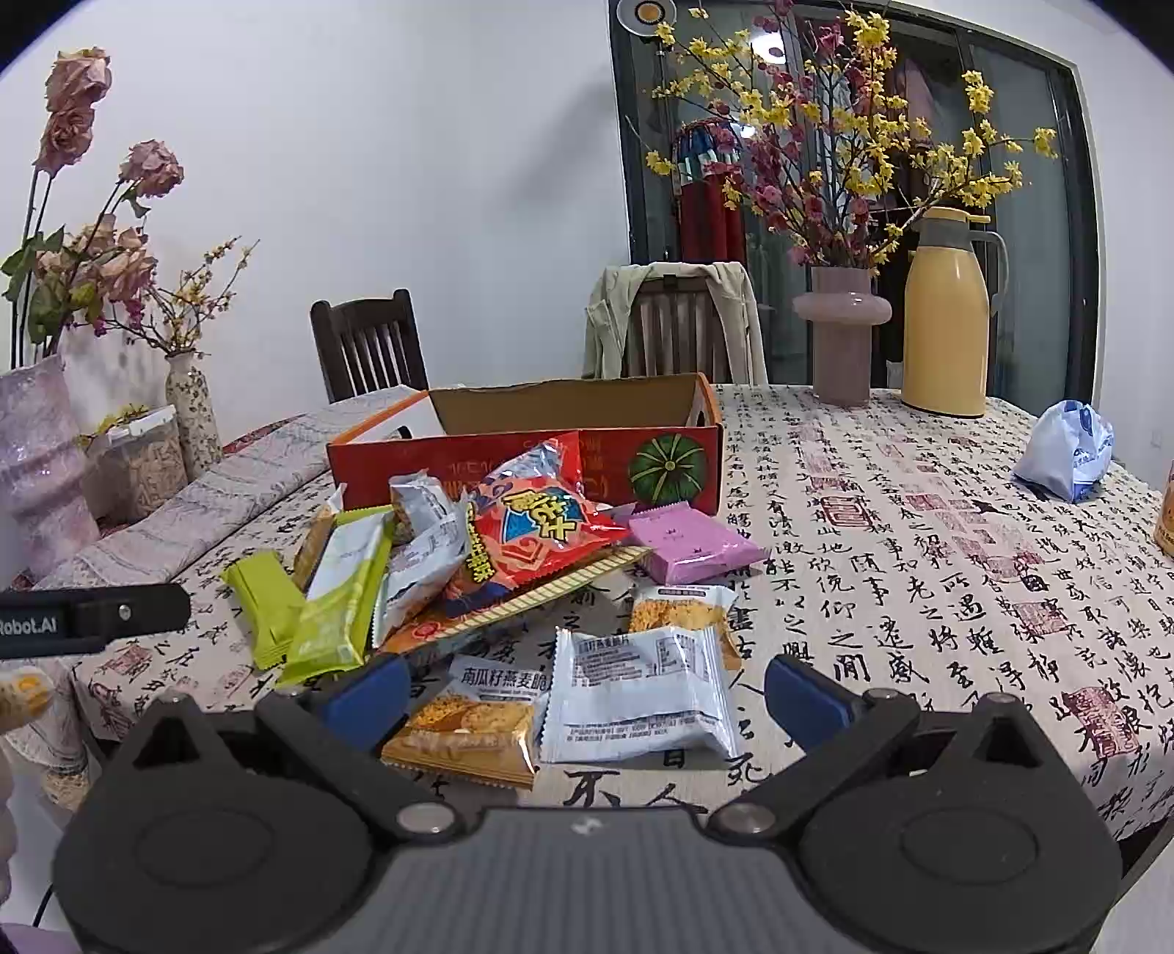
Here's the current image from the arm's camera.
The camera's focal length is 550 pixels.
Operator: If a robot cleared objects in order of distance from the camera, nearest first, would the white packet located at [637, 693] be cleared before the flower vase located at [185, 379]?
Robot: yes
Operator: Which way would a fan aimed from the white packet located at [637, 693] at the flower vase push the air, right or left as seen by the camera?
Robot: left
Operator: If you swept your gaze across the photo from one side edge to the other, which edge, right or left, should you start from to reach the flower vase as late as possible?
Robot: right
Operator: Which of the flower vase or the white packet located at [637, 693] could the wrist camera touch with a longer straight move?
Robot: the flower vase
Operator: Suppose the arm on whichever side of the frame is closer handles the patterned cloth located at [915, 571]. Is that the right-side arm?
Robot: yes
